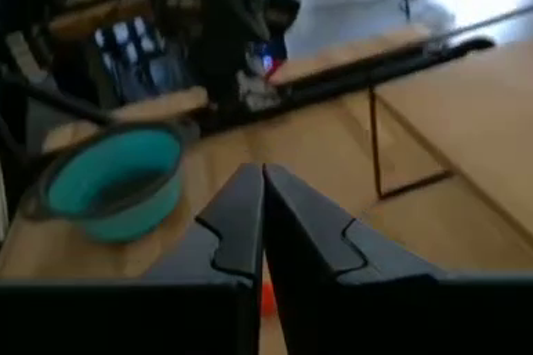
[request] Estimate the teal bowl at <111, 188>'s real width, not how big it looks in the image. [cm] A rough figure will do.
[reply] 18 cm
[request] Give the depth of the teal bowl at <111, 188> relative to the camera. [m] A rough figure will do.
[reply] 0.66 m
